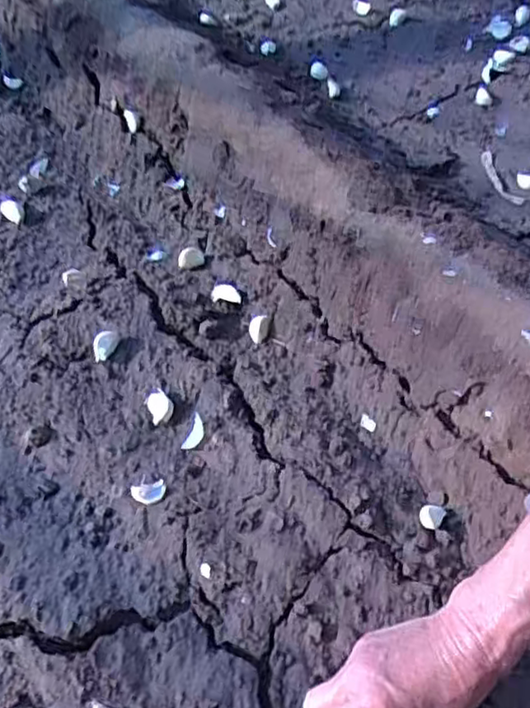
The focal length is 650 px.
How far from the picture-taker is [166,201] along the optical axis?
0.906 m

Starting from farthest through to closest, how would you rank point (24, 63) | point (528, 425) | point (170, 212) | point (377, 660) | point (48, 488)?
point (24, 63) > point (170, 212) > point (48, 488) > point (528, 425) > point (377, 660)

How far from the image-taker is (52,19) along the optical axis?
1217mm

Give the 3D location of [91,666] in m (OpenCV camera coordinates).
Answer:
(-0.135, 0.244, 0.495)

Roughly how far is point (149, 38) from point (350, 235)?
560 mm

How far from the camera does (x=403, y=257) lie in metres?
0.688

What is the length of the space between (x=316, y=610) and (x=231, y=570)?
0.078 meters

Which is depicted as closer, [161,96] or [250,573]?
[250,573]

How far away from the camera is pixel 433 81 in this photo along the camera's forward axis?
1.067 meters

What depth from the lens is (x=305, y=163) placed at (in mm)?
805

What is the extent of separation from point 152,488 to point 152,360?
0.167m

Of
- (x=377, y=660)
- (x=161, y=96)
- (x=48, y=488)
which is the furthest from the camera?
(x=161, y=96)

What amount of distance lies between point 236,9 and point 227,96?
1.710 ft

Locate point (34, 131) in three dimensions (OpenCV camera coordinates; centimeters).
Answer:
(-36.1, -34.6, 108.3)

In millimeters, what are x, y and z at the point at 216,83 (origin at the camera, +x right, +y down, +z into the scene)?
(-65, -372, 947)

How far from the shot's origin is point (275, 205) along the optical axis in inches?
31.35

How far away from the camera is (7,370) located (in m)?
0.718

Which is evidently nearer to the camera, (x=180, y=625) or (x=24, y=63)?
(x=180, y=625)

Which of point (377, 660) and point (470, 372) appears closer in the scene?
point (377, 660)

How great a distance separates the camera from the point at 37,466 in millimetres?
650

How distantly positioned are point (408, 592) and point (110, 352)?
40.1cm

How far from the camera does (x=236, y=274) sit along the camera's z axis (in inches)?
30.86

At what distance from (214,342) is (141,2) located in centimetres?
76.1
